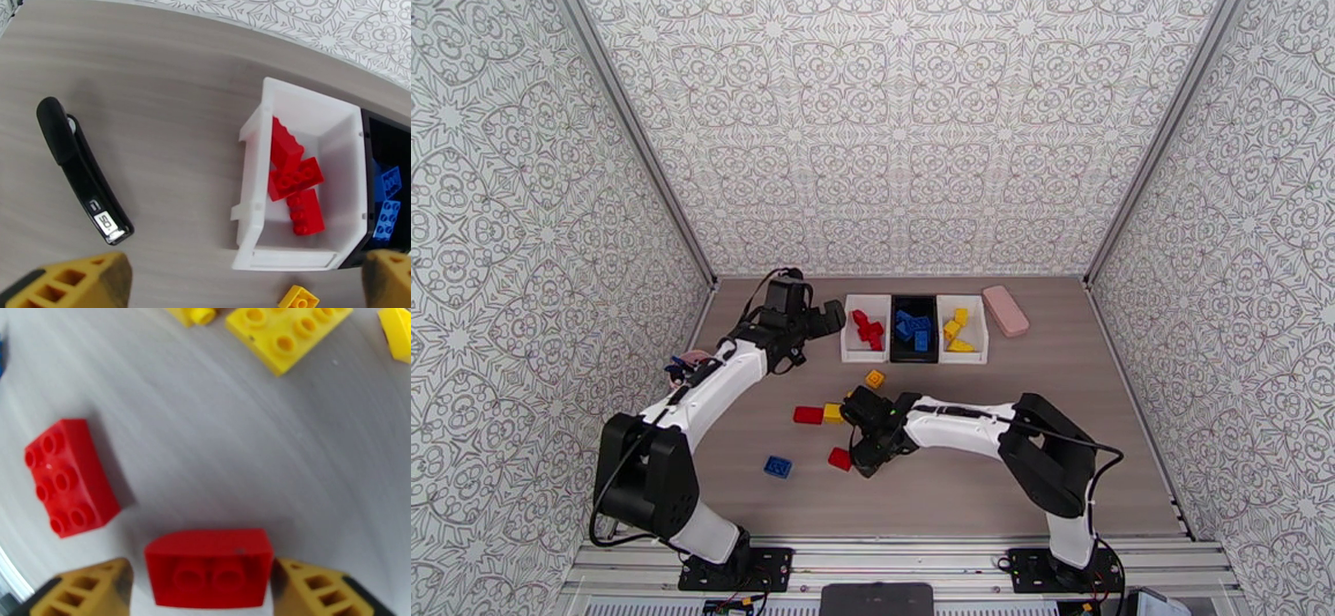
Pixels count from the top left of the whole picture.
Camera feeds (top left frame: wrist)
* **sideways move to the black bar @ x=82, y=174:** left 140 mm
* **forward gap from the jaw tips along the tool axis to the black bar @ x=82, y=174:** 105 mm
